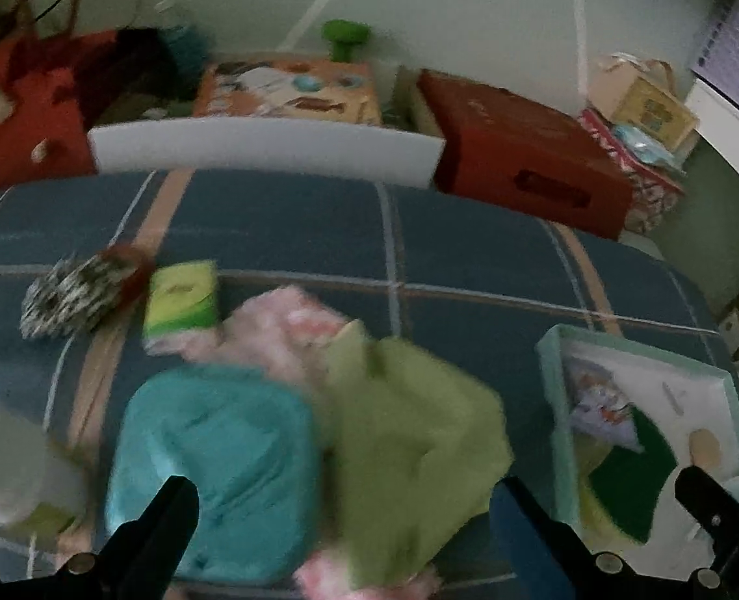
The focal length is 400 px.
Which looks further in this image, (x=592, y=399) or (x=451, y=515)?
(x=592, y=399)

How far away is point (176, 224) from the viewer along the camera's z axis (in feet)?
1.026

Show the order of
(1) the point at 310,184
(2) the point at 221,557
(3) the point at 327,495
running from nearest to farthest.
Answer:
(2) the point at 221,557 < (3) the point at 327,495 < (1) the point at 310,184

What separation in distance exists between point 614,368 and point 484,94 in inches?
19.50

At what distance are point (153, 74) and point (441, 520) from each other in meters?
0.672

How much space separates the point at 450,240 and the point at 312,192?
0.137 metres

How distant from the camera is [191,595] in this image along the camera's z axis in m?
0.150

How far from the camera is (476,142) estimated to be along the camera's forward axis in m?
0.482

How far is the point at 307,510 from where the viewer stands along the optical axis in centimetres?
12.6

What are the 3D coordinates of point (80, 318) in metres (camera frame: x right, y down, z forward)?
(-0.180, 0.004, 0.203)

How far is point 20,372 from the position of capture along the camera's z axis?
0.197 m

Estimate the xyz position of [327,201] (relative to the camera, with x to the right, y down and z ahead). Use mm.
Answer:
(-38, -94, 370)

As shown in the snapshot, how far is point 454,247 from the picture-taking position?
36.3 cm

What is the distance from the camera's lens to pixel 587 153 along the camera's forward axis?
0.555 meters

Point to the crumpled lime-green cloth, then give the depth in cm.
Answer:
(408, 439), 19.1 cm

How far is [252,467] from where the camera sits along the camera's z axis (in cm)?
12.7

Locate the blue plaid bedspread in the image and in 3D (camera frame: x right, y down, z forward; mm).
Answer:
(277, 212), at (-80, -80, 345)

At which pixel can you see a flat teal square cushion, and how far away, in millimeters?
(220, 458), 127 millimeters

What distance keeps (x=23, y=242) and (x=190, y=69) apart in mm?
401

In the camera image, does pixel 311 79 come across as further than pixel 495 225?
Yes
